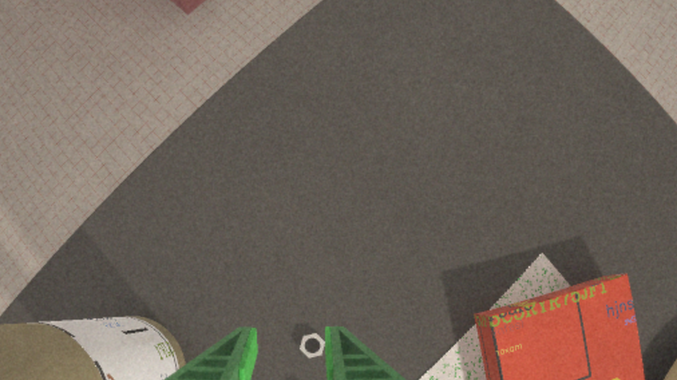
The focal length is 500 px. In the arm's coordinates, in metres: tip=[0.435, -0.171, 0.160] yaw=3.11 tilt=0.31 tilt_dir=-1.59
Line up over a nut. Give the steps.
Nut: pixel (312, 353)
Spot straight below the gripper: (303, 320)
Error right in the image ≈ 0.005 m
Error up in the image ≈ -0.019 m
Image right, in the arm's axes = (cos(yaw), sin(yaw)) = (cos(3.11), sin(3.11)) = (-1.000, 0.032)
Image up, in the arm's axes = (-sin(yaw), cos(yaw)) = (-0.032, -1.000)
Move = error right · image right + error up · image up = 0.005 · (-1.000, 0.032) + (-0.019) · (-0.032, -1.000) = (-0.004, 0.019) m
Target = tip + move = (0.435, -0.171) + (-0.004, 0.019) = (0.431, -0.152) m
Distance to move = √((-0.004)² + 0.019²) = 0.019 m
Lined up before the move (within 0.02 m)? 0.019 < 0.02, so yes
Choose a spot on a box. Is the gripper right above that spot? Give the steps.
Box: pixel (561, 360)
Spot straight below the gripper: (303, 320)
Error right in the image ≈ 0.144 m
Error up in the image ≈ -0.029 m
Image right, in the arm's axes = (cos(yaw), sin(yaw)) = (cos(3.11), sin(3.11)) = (-1.000, 0.032)
Image up, in the arm's axes = (-sin(yaw), cos(yaw)) = (-0.032, -1.000)
Move = error right · image right + error up · image up = 0.144 · (-1.000, 0.032) + (-0.029) · (-0.032, -1.000) = (-0.143, 0.034) m
Target = tip + move = (0.435, -0.171) + (-0.143, 0.034) = (0.292, -0.137) m
Distance to move = √((-0.143)² + 0.034²) = 0.147 m
Lined up (within 0.02 m)? 0.147 ≥ 0.02, so no
